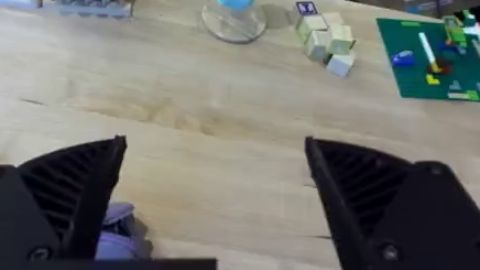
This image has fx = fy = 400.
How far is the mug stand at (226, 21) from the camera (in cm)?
61.9
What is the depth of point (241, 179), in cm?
48.8
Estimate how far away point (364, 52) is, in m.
0.634
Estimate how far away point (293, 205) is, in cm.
47.8
